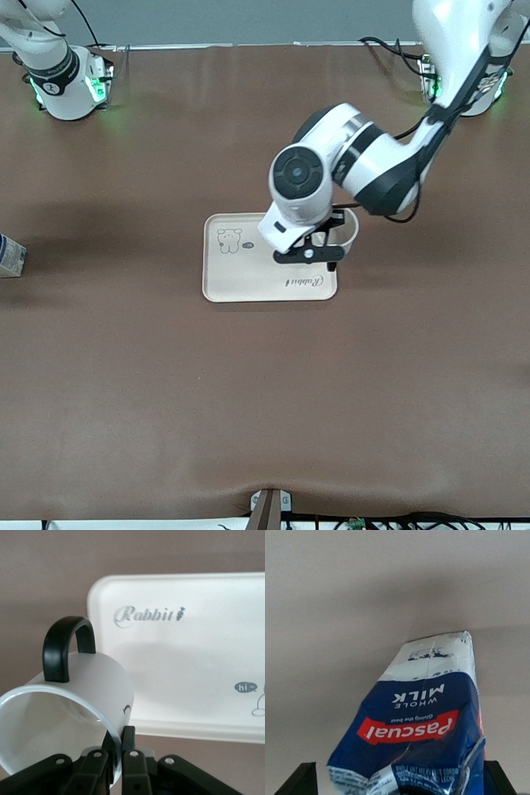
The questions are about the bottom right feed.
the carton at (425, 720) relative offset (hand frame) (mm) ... right 14, then up 29, then back 5
